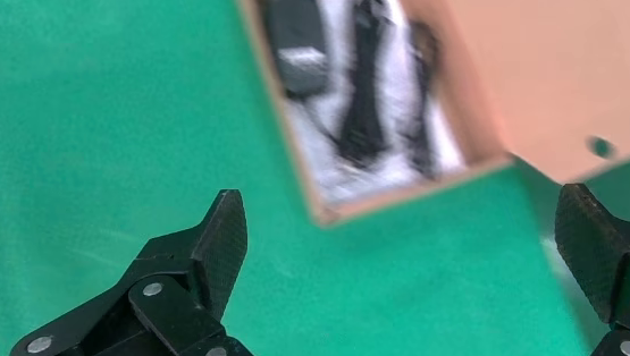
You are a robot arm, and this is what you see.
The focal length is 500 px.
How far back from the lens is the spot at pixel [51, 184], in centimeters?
39.6 centimeters

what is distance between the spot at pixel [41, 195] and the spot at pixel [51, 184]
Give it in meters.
0.011 meters

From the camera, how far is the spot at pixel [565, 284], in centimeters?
48.2 centimeters

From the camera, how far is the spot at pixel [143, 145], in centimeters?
42.0 centimeters

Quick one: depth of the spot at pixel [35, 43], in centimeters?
42.2 centimeters

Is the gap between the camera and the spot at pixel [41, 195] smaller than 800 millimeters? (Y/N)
Y

